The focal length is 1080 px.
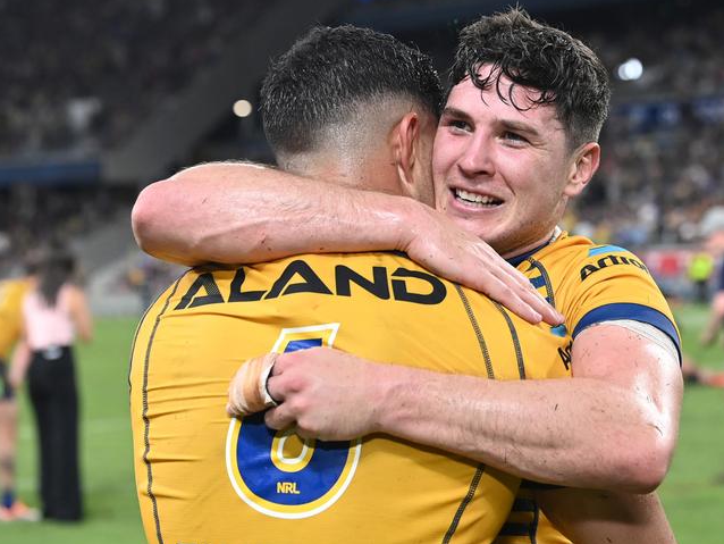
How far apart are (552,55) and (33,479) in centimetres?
910

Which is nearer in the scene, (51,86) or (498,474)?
(498,474)

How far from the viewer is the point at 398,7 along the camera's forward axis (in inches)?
1599

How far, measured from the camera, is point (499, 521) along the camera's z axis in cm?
224

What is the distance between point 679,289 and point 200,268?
1063 inches

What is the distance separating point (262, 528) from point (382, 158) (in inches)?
33.4

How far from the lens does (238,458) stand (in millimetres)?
2137

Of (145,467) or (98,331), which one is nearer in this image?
(145,467)

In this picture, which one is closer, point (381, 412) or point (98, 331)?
point (381, 412)

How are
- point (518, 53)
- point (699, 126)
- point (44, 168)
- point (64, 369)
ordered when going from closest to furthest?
1. point (518, 53)
2. point (64, 369)
3. point (699, 126)
4. point (44, 168)

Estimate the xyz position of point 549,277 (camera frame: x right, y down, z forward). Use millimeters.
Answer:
(462, 14, 2649)

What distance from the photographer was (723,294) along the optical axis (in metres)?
10.4

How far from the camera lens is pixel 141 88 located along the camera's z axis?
44.6 metres

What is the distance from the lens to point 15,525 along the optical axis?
8649 mm

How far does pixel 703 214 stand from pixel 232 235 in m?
27.1

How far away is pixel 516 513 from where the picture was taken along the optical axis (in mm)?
2448

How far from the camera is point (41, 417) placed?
9.03 meters

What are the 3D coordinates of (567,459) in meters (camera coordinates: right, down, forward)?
(0.40, 0.37, 2.11)

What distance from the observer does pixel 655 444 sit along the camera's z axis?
2096 mm

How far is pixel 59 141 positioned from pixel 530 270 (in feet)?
139

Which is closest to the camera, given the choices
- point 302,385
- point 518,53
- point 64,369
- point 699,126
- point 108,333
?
point 302,385

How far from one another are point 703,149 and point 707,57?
451cm

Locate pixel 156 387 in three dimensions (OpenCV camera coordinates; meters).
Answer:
(-0.43, 0.24, 2.26)
